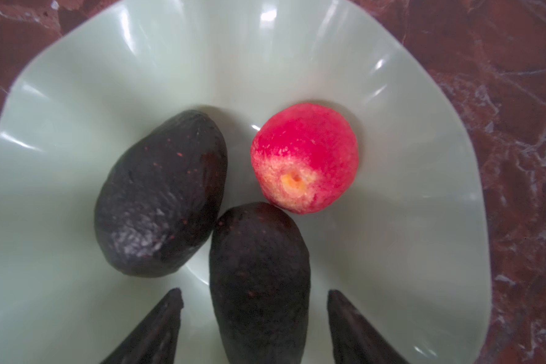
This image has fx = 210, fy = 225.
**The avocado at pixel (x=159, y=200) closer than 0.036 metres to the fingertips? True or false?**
false

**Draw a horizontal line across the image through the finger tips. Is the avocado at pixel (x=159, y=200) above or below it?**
In the image, the avocado at pixel (x=159, y=200) is above the finger tips.

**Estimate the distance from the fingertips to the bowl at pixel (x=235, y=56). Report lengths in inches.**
It measures 4.5 inches.

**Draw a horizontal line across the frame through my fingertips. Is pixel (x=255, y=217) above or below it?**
Pixel (x=255, y=217) appears above the fingertips in the frame.

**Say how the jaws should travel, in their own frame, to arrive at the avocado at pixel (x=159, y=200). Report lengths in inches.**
Move the gripper 1.6 inches to the left, 1.5 inches up and 0.7 inches forward.

